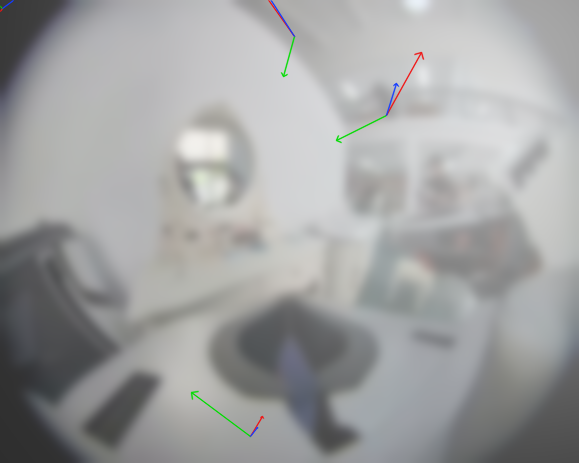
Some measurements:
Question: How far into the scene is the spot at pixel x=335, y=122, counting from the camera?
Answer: 4.6 feet

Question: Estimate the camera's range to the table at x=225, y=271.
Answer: 1.6 feet

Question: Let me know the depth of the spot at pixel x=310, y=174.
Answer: 4.0 feet

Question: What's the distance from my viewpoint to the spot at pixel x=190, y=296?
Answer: 1.2 feet

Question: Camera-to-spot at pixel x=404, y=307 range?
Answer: 3.4 feet

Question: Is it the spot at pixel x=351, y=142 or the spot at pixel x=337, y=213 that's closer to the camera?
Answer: The spot at pixel x=337, y=213

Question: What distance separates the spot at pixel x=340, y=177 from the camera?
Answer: 5.6 feet

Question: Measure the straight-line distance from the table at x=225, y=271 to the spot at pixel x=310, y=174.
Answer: 3.6 feet

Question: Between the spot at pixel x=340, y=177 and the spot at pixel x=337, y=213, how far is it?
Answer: 1.6 feet

